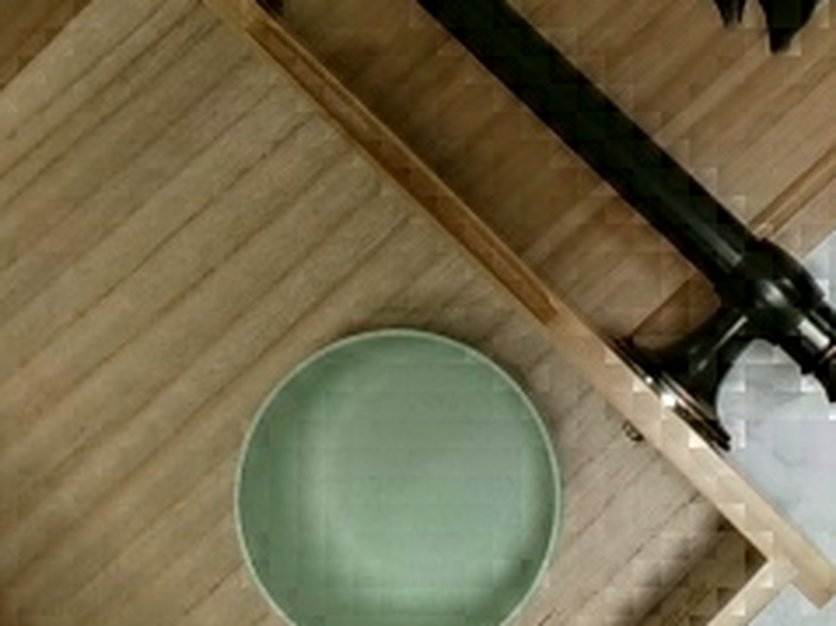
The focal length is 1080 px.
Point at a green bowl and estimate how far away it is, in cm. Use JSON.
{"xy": [397, 487], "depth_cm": 41.1}
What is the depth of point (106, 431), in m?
0.429
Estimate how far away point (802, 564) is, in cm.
32.1
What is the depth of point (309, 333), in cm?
42.7
